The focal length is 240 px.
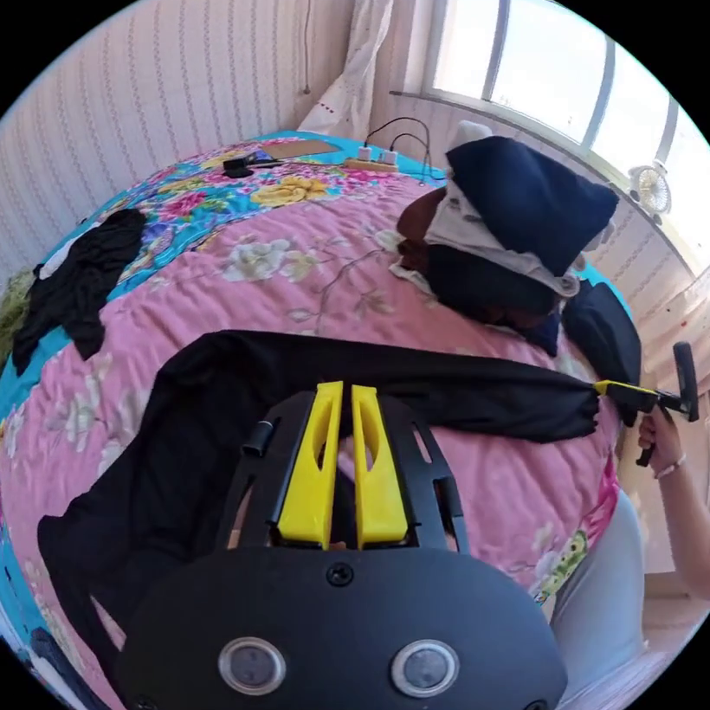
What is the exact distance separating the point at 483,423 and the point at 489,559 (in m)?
0.17

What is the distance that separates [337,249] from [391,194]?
1.233ft

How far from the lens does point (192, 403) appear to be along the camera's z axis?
0.888ft

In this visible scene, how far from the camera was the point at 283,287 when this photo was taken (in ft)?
1.24

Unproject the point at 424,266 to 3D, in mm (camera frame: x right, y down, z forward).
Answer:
(122, -157, 409)

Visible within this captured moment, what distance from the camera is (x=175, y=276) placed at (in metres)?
0.40

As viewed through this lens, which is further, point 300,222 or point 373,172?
point 373,172

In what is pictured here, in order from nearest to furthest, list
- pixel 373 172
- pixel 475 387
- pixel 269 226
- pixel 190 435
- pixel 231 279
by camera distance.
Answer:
pixel 190 435 < pixel 475 387 < pixel 231 279 < pixel 269 226 < pixel 373 172

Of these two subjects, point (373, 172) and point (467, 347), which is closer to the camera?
point (467, 347)

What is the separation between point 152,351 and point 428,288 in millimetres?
459

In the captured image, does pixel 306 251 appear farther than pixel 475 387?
Yes

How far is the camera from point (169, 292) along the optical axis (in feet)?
1.20

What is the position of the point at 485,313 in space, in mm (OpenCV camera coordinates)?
(210, -70, 363)

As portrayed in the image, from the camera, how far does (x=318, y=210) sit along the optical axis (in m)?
0.54

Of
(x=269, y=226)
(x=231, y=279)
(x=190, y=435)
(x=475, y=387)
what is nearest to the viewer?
(x=190, y=435)

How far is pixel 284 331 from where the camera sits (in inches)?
13.48

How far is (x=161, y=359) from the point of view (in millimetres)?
297

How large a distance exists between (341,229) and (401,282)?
7.57 inches

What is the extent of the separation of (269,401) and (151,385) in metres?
0.19

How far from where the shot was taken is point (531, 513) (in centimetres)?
22.1

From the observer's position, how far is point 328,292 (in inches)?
14.99

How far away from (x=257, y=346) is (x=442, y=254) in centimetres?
31.9

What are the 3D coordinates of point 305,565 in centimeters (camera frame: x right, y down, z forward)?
(-1.1, 4.8, 4.2)
